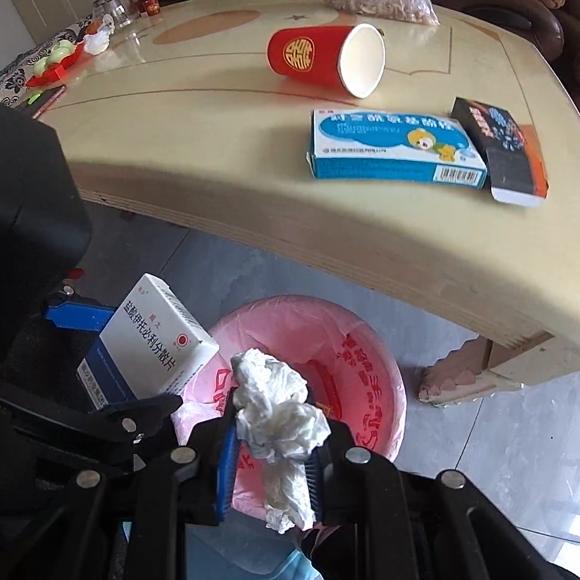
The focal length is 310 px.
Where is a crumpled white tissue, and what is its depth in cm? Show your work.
Pixel: (277, 413)
Opposite edges: (246, 449), (328, 424)
Size in the image = sqrt((328 - 246)^2 + (449 - 424)^2) = 86 px
Real size: about 2.7 cm
Distance = focal length * real size / size in the image = 310 * 2.7 / 86 = 9.7 cm
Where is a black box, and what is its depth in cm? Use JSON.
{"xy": [498, 148], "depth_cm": 14.2}
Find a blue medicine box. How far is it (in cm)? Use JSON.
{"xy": [397, 148], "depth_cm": 15.5}
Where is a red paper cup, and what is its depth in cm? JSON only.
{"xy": [325, 59], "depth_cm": 17.5}
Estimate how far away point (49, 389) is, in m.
0.21
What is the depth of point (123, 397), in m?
0.16
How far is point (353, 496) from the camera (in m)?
0.07
